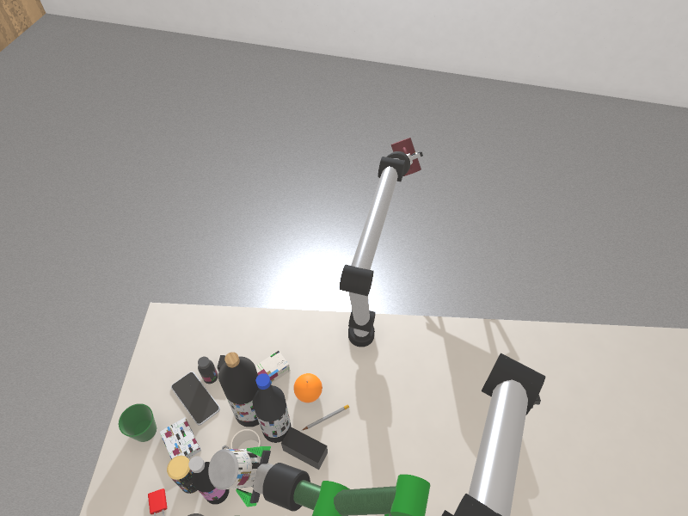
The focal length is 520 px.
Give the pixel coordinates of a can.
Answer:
(181, 473)

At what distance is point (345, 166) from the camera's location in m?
2.892

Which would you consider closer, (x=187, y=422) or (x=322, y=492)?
(x=322, y=492)

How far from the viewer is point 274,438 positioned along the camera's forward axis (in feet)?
4.349

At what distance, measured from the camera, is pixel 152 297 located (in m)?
2.367

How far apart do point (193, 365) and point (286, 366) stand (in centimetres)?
27.1

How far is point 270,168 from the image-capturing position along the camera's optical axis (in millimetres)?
2882

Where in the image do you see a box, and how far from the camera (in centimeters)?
(180, 439), 133.1 centimeters

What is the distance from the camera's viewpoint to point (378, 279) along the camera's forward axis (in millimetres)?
2429

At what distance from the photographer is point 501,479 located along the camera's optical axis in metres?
0.801

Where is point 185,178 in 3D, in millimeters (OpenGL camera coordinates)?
(-857, 430, -2832)

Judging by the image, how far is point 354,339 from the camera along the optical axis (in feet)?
4.915

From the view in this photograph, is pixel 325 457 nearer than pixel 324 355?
Yes

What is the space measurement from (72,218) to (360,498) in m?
2.322

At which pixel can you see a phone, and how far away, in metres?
[195, 398], 1.417 metres

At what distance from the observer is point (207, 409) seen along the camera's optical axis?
139.8cm

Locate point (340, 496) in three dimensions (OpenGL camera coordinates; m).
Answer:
(-0.005, -0.424, -0.932)

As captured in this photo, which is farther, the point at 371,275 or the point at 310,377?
the point at 310,377

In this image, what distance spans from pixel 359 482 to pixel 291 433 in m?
0.204

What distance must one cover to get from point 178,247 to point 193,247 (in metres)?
0.075
